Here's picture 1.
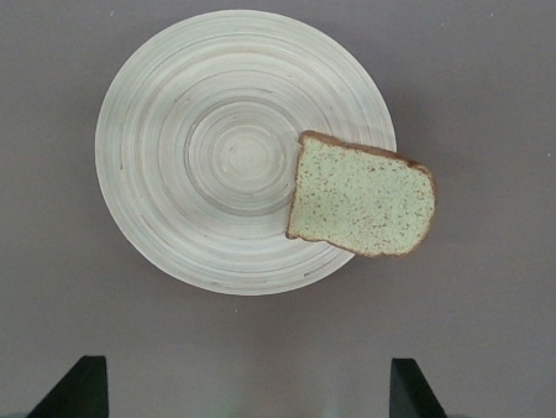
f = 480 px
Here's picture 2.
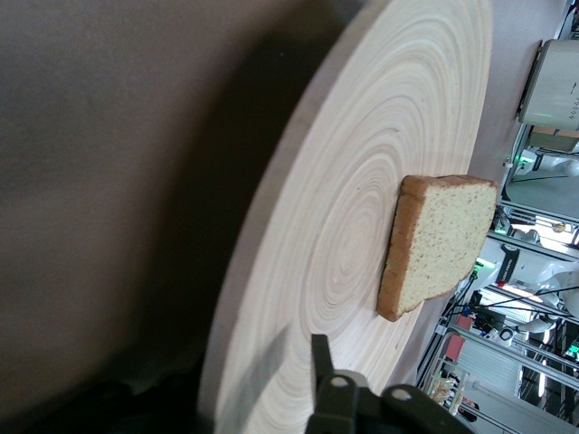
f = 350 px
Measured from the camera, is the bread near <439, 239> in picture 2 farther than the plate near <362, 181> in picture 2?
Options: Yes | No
Yes
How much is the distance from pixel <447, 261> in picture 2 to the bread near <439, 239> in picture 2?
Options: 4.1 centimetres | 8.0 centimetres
4.1 centimetres
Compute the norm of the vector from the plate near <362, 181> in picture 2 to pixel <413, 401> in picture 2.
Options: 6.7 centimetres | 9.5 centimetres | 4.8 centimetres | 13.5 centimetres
9.5 centimetres
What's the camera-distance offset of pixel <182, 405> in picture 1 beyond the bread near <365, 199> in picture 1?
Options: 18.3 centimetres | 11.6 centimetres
18.3 centimetres
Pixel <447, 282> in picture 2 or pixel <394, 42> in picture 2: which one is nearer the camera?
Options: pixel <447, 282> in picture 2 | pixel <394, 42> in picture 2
pixel <394, 42> in picture 2
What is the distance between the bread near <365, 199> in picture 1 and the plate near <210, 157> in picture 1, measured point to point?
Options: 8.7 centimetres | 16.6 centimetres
16.6 centimetres
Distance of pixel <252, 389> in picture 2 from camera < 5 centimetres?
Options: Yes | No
No
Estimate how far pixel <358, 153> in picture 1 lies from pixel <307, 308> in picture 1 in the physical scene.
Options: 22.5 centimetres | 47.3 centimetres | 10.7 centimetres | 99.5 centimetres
22.5 centimetres
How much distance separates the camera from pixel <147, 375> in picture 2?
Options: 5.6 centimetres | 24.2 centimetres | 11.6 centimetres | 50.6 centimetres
11.6 centimetres
